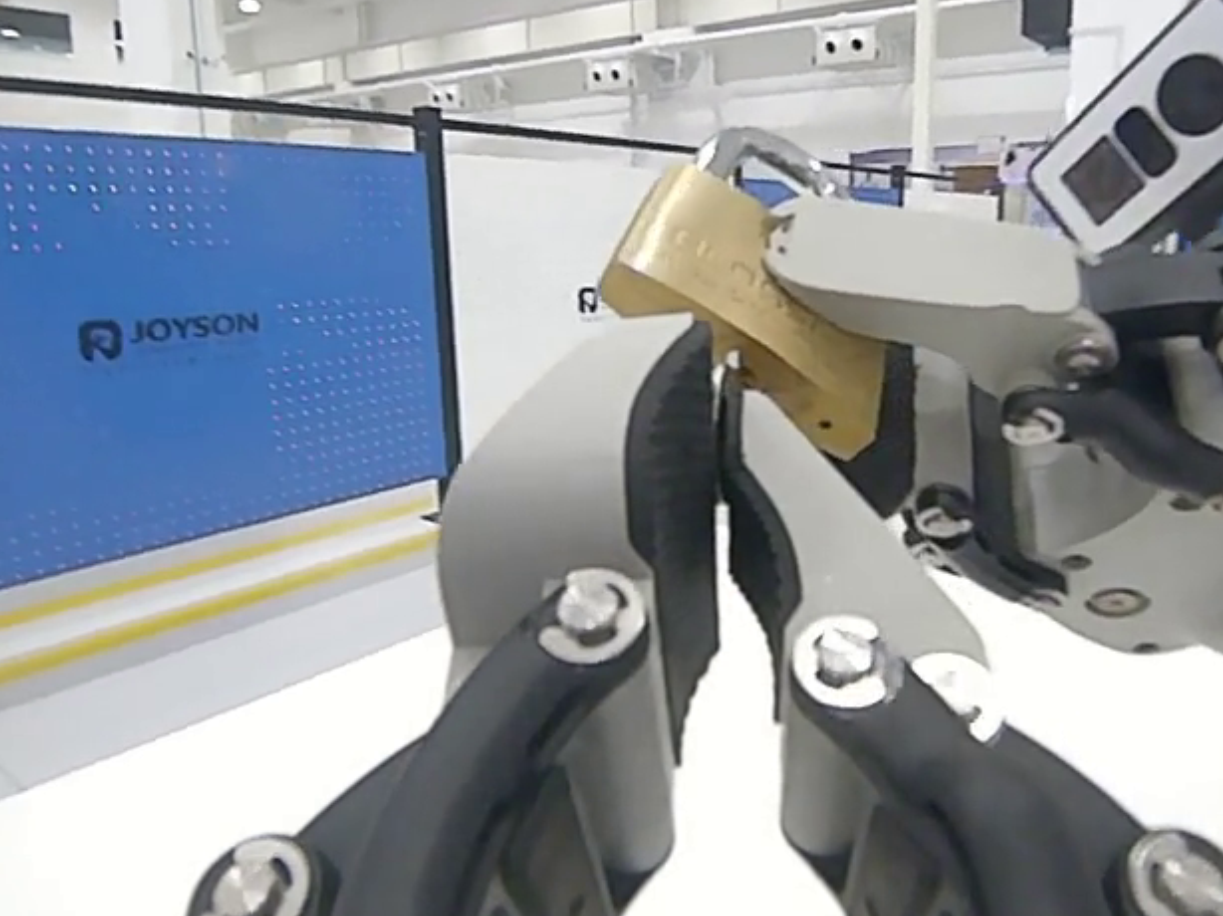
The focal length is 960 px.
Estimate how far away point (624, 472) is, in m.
0.100
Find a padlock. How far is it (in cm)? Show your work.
Position in the image: (726, 277)
Opposite edges: (633, 219), (883, 386)
Apparent size = √((883 − 633)² + (386 − 219)²) = 301 px
Real size ≈ 4.6 cm
Depth = focal length × real size / apparent size = 960 × 4.6 / 301 = 14.7 cm
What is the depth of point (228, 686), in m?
1.748
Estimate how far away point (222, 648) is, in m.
1.857
